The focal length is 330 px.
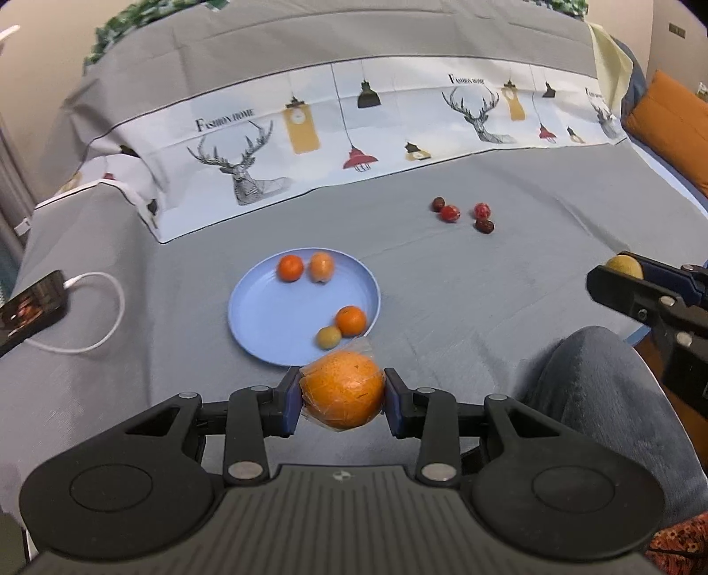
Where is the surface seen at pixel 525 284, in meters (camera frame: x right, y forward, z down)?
(0.271, 0.443, -0.017)

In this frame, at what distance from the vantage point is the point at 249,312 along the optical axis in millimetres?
437

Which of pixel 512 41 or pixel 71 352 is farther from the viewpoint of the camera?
pixel 512 41

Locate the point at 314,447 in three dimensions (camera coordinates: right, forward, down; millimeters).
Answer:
(-33, 326, 163)

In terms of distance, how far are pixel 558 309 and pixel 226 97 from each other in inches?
29.17

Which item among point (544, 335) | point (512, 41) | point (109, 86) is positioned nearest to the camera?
point (544, 335)

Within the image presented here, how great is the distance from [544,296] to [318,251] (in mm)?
349

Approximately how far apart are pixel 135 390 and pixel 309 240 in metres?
0.354

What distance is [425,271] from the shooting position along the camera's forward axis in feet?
1.565

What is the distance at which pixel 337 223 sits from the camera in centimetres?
56.5

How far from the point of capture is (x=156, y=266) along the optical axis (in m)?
0.515

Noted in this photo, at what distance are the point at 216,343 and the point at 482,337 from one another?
13.78 inches

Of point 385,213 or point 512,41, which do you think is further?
point 512,41

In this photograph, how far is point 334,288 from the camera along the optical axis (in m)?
0.462

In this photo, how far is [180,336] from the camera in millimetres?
426

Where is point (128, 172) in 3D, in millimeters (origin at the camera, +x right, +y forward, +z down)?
(-416, 500, -236)

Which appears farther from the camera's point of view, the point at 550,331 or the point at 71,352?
the point at 550,331

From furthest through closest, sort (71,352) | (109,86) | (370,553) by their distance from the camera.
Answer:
(109,86), (71,352), (370,553)

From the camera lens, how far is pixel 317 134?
0.670 m

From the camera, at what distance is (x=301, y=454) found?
1.057 ft

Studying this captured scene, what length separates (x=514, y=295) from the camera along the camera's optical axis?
0.434 meters

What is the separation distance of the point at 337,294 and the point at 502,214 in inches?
13.88

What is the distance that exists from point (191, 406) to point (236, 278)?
429 millimetres
